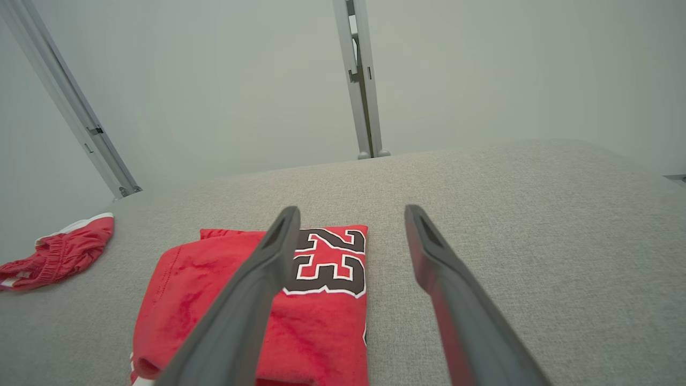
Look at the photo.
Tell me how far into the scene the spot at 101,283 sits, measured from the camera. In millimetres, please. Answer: About 344 mm.
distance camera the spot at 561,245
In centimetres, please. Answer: About 25.5 cm.
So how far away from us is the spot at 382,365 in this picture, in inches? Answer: About 8.0 in.
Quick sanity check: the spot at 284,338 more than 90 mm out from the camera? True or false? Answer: True.
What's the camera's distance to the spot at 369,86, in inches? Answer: About 32.0 in.
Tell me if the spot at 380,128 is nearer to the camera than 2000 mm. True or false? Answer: True.
